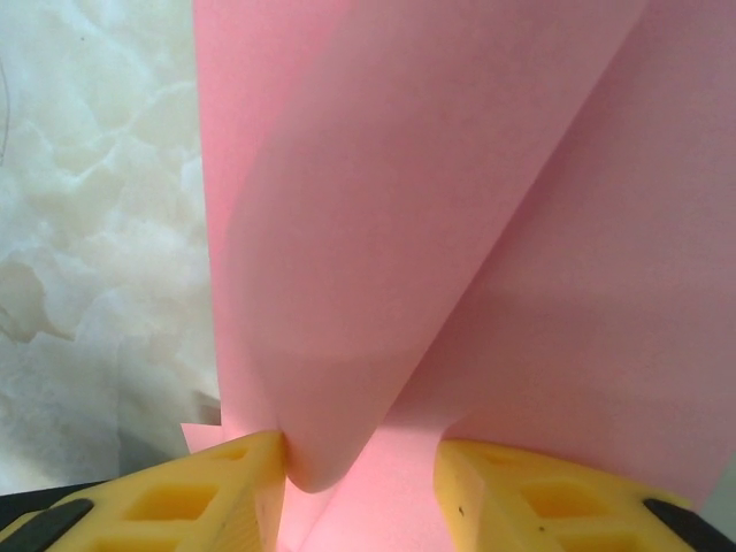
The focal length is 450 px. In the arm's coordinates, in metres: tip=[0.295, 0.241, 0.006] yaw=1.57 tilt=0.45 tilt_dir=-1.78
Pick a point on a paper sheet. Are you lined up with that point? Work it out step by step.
Paper sheet: at (460, 173)
Where the gripper would land: (371, 451)
Gap right in the picture ≈ 0.015 m
Gap up in the picture ≈ 0.058 m
Picture right, in the arm's axes = (cos(yaw), sin(yaw)) = (cos(1.57), sin(1.57)) = (0.001, 1.000)
Picture up, in the arm's axes = (-sin(yaw), cos(yaw)) = (-1.000, 0.001)
Move = gap right × picture right + gap up × picture up = 0.015 × (0.001, 1.000) + 0.058 × (-1.000, 0.001) = (-0.058, 0.015) m
Target = tip + move = (0.295, 0.241) + (-0.058, 0.015) = (0.237, 0.256) m
Distance to move = √((-0.058)² + 0.015²) = 0.060 m
Lined up (within 0.02 m)? 0.060 ≥ 0.02, so no
